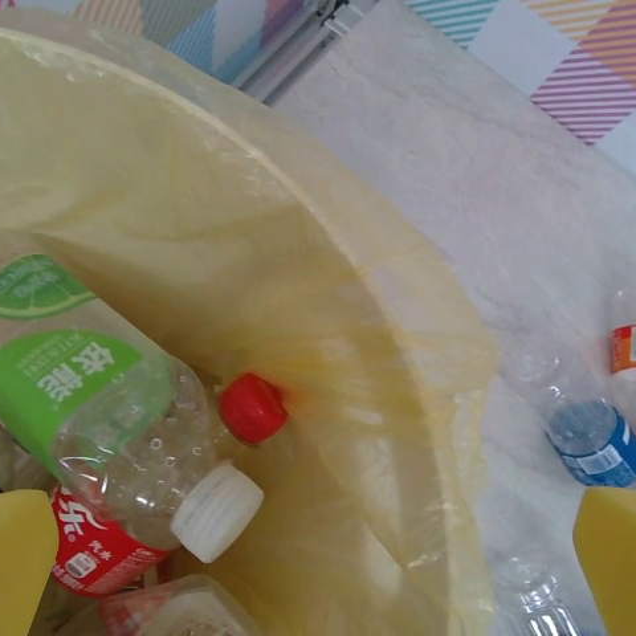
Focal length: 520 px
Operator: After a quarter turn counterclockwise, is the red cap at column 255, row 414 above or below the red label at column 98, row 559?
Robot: Above
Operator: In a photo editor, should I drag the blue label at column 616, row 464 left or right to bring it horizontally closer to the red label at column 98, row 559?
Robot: Left
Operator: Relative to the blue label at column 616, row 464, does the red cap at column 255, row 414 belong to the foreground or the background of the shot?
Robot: The foreground
